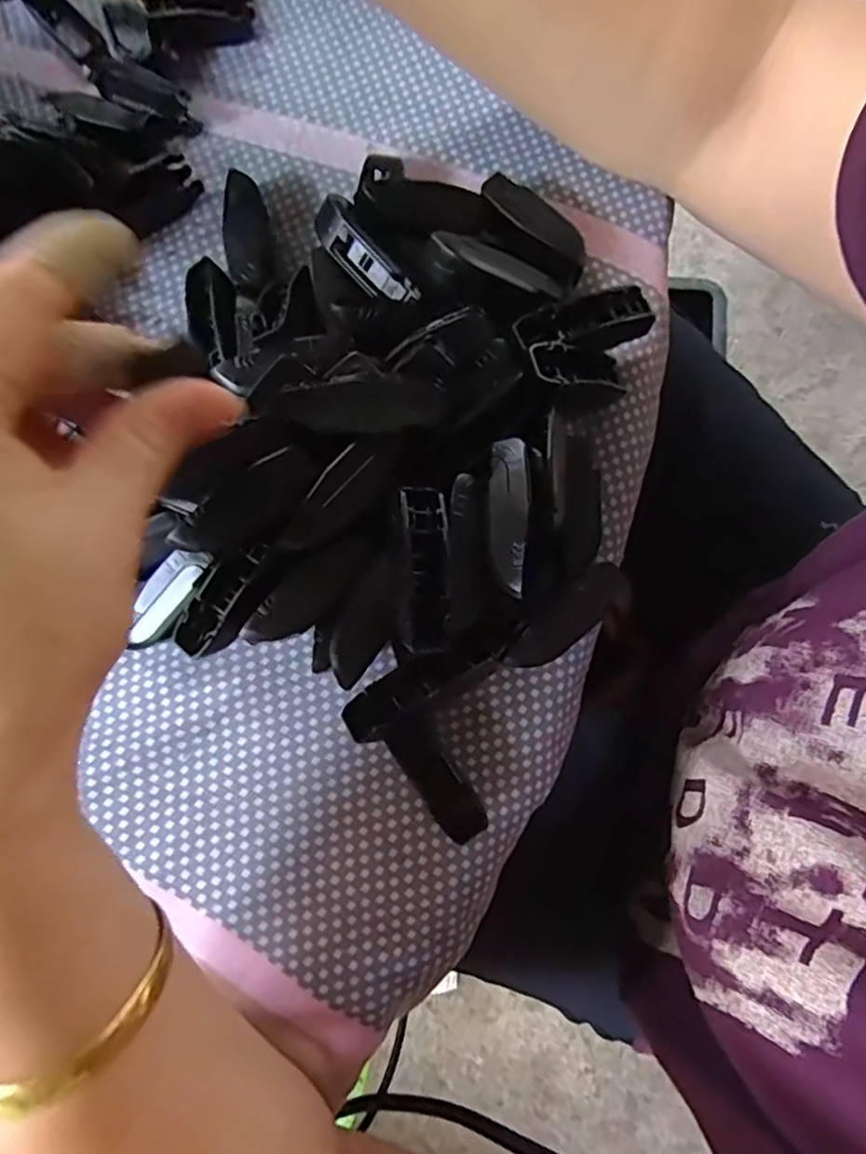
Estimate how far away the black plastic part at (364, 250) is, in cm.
26.1
